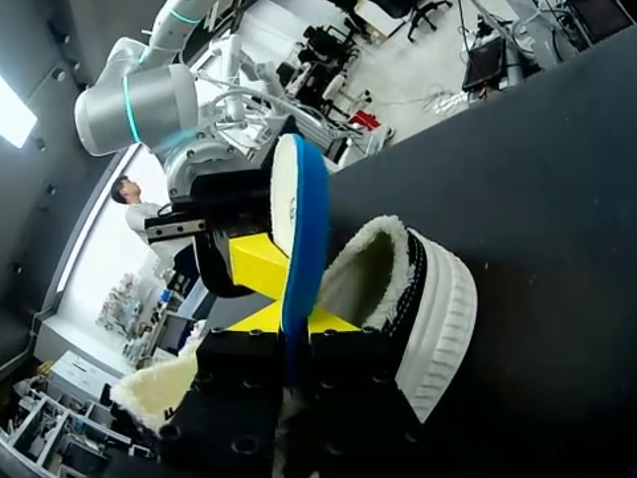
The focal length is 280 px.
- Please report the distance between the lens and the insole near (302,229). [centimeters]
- ~9.2 cm.
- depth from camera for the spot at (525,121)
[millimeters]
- ~124 mm.
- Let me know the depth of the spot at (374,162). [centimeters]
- ~28.1 cm.
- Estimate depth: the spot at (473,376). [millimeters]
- ~101 mm.
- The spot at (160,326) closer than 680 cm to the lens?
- Yep.
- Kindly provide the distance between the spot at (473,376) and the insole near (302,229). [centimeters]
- ~10.1 cm.
